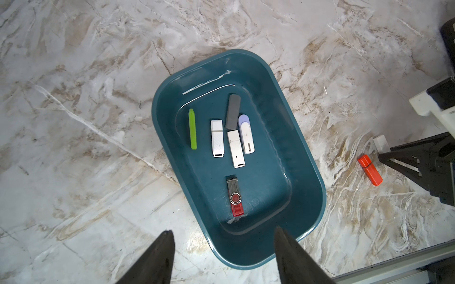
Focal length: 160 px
Does the extended centerline of the gripper come within 2 centimeters of the white-and-lilac drive seen at (245, 134)?
[1] Yes [2] No
[2] No
would 7 centimeters of forward travel leave the gripper short of the white capped drive seen at (217, 137)
[1] No [2] Yes
[2] Yes
Would the tool's pointing direction hit within 2 centimeters of the slim lime-green stick?
[1] No [2] Yes
[1] No
Relative to the gripper, how far over to the left or right is the white capped drive seen at (217, 137)?
Left by 1.3 centimeters.
How far is the grey bar displaced sideways from the gripper fingers?
Right by 1.4 centimeters.
Tell me if the tool tip is pointed at the silver-white drive seen at (236, 148) with no more than 1.9 centimeters of miss.
[1] No [2] Yes
[1] No
tool tip to the metal clip, distance please
[1] 15.6 centimeters [2] 23.9 centimeters
[1] 15.6 centimeters
